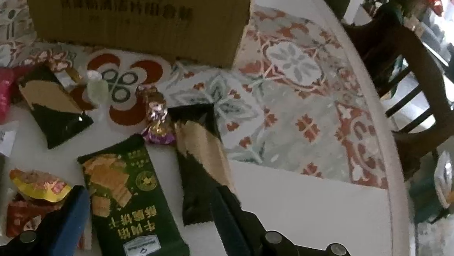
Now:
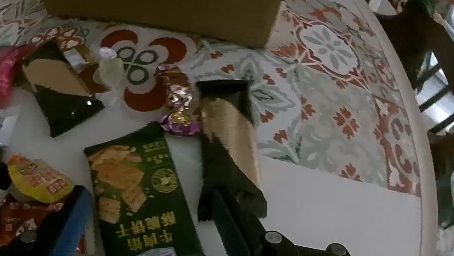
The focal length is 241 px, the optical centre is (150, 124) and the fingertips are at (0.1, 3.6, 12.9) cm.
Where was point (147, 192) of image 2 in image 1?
[132, 191]
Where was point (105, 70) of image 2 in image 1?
[92, 90]
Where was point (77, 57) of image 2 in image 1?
[67, 78]
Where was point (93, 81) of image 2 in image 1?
[82, 100]
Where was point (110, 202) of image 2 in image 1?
[102, 200]
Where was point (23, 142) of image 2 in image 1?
[23, 154]
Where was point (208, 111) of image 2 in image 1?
[181, 131]
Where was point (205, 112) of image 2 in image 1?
[178, 128]
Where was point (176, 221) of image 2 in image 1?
[157, 213]
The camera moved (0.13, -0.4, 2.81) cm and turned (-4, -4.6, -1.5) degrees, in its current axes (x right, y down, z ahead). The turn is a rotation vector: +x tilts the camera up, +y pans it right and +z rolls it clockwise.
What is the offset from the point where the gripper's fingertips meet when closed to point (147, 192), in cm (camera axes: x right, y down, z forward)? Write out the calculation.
Same point in image 1: (132, 191)
Lens distortion: small
With the camera's turn undone = (132, 191) rotated by (4, 4.6, 1.5) degrees = (150, 173)
Disparity in y = 173 − 192 = -19 px
Pixels from centre = 173 − 124 = 49 px
Depth = (focal length × move down − pixels from centre × move ahead) / disparity = (241 × (-0.4) − 49 × 2.81) / (-19) = (-96.4 − 137.69) / (-19) = -234.09 / (-19) = 12.3 cm
Right of the camera = (x − centre x) × depth / focal length = (147 − 150) × 12.3 / 241 = -0.2 cm
Down from the camera = (y − centre y) × depth / focal length = (192 − 124) × 12.3 / 241 = 3.5 cm
Offset = (right, down, depth) − fingertips = (-0.2, 3.5, 12.3) − (0.1, 3.6, 12.9) = (-0.3, -0.1, -0.6) cm
Would the fingertips close on that exact spot? yes
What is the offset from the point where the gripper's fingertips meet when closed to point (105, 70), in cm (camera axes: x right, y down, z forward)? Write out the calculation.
Same point in image 1: (92, 90)
Lens distortion: small
With the camera's turn undone = (92, 90) rotated by (4, 4.6, 1.5) degrees = (113, 72)
Disparity in x = 113 − 105 = 8 px, too small to triangulate
Depth by eye ≈ 16.9 cm
Right of the camera ≈ -3.3 cm
Down from the camera ≈ -3.9 cm
Offset = (right, down, depth) − fingertips = (-3.3, -3.9, 16.9) − (0.1, 3.6, 12.9) = (-3.4, -7.5, 4.0) cm
Would the fingertips close on that exact spot? no
